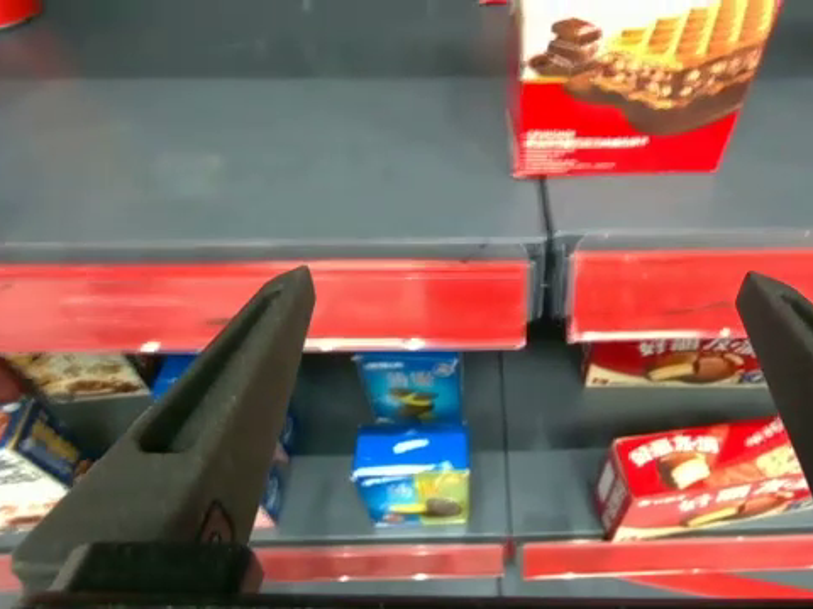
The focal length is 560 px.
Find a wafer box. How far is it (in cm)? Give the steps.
Location: (637, 66)
Edge pixels: (512, 88), (747, 88)
Size in the image = 747 - 512 = 235 px
Real size ≈ 10.1 cm
Depth = focal length × real size / size in the image = 560 × 10.1 / 235 = 24.1 cm
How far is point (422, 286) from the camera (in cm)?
24.0
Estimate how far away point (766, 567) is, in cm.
55.8
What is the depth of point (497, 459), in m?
0.59
